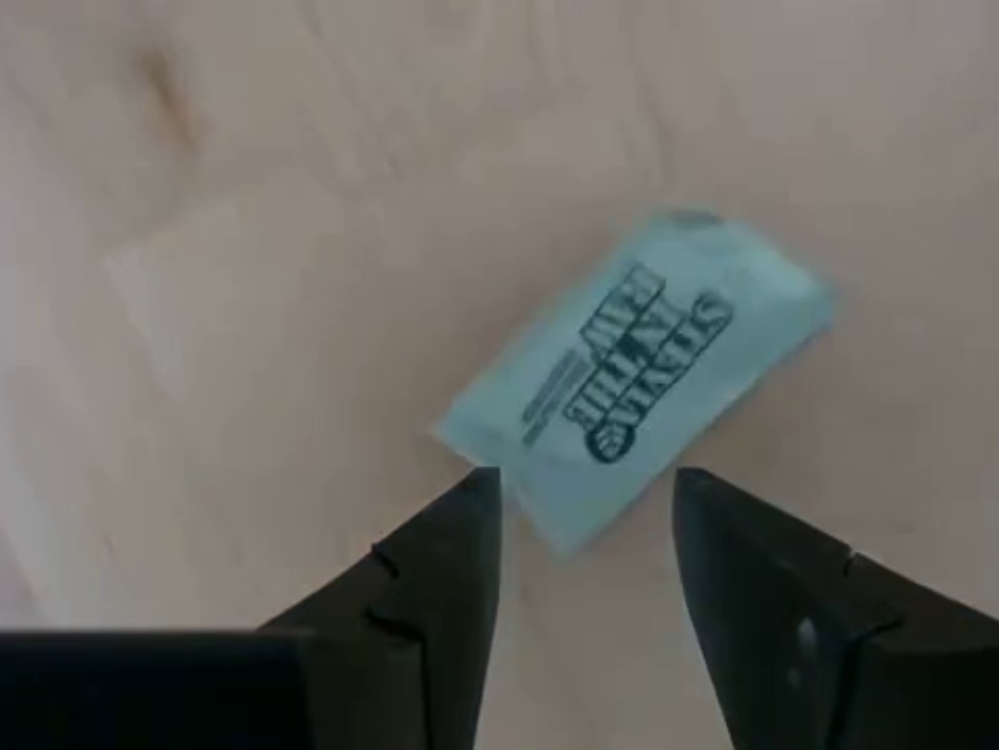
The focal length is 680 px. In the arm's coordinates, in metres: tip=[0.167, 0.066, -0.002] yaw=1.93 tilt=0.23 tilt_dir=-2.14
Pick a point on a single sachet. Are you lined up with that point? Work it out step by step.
Single sachet: at (639, 376)
Going straight down, the gripper lands at: (589, 469)
Error right in the picture ~ 0.008 m
Error up in the picture ~ 0.017 m
Picture right, in the arm's axes = (cos(yaw), sin(yaw)) = (cos(1.93), sin(1.93)) = (-0.352, 0.936)
Picture up, in the arm's axes = (-sin(yaw), cos(yaw)) = (-0.936, -0.352)
Move = error right * picture right + error up * picture up = 0.008 * (-0.352, 0.936) + 0.017 * (-0.936, -0.352) = (-0.019, 0.002) m
Goal = tip + move = (0.167, 0.066) + (-0.019, 0.002) = (0.148, 0.068) m
Length of the move = sqrt((-0.019)**2 + 0.002**2) = 0.019 m
Lined up (within 0.02 m)? 0.019 < 0.02, so yes
